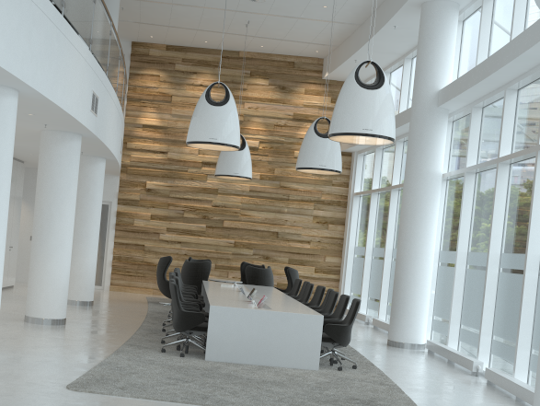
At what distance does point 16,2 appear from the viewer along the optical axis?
8337mm

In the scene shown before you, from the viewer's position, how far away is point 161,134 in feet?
71.9

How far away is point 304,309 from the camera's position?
37.5 feet

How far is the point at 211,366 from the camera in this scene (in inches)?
395

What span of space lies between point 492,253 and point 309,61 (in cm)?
1105

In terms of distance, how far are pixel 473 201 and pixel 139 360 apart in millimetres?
6739

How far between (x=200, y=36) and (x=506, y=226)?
1107cm

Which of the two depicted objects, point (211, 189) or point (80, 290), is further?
point (211, 189)

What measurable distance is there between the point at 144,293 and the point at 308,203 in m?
5.00

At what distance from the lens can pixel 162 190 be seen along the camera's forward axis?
71.7ft

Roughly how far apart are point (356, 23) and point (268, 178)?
505 centimetres

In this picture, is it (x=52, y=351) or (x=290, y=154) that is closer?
(x=52, y=351)

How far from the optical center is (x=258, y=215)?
22.0 meters

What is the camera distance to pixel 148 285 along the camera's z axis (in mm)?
21705

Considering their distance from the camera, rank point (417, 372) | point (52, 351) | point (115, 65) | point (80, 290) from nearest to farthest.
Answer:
point (52, 351) → point (417, 372) → point (115, 65) → point (80, 290)

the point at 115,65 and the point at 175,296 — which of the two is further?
the point at 115,65

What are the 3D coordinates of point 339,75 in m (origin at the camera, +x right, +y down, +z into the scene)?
(1.78, -3.27, 21.68)

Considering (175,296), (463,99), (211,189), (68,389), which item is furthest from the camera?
(211,189)

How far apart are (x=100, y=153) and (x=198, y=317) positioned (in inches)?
249

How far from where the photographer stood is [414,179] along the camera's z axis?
14786 mm

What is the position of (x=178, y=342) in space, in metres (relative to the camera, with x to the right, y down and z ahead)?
(-1.25, 1.90, 10.91)

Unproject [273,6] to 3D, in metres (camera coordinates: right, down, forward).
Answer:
(0.06, -4.18, 17.94)

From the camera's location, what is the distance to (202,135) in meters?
12.9
